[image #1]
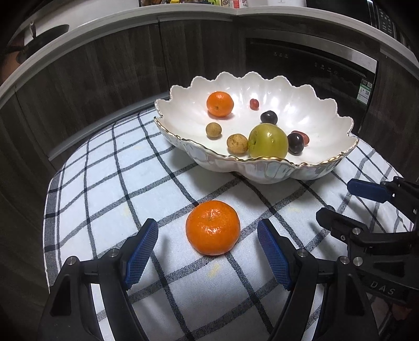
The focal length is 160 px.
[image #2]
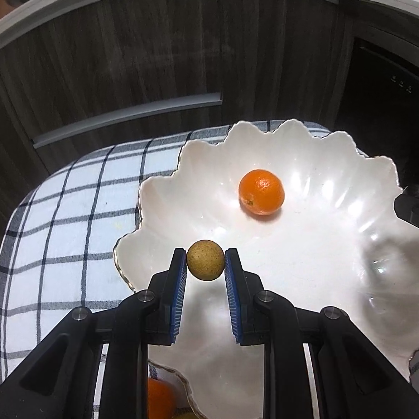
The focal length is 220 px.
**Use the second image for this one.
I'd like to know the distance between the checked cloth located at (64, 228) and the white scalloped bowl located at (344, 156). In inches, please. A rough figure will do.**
14 inches.

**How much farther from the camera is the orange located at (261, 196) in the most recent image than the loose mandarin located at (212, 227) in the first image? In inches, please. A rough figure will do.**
3 inches.

